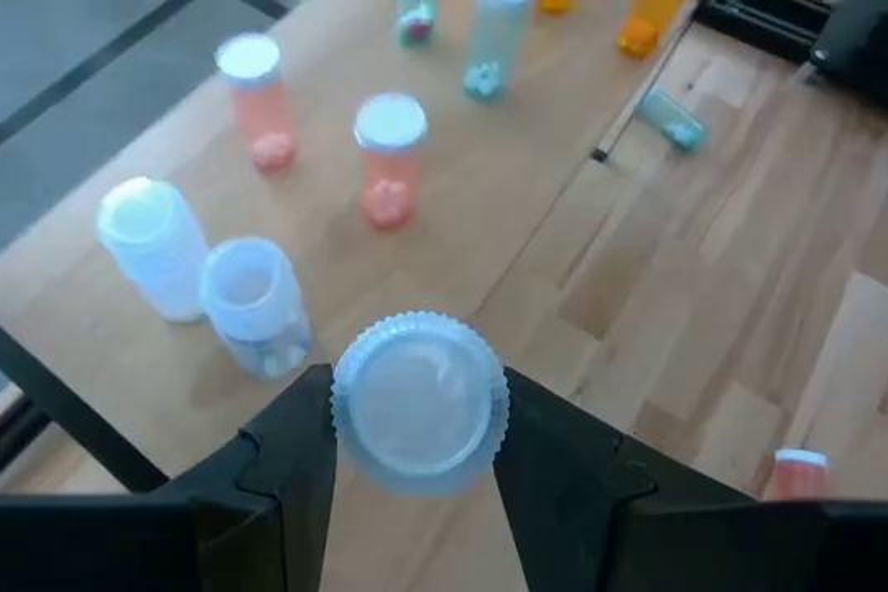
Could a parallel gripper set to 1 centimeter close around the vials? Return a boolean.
false
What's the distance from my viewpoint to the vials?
17.2 centimeters
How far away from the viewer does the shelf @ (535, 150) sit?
27.3 centimeters
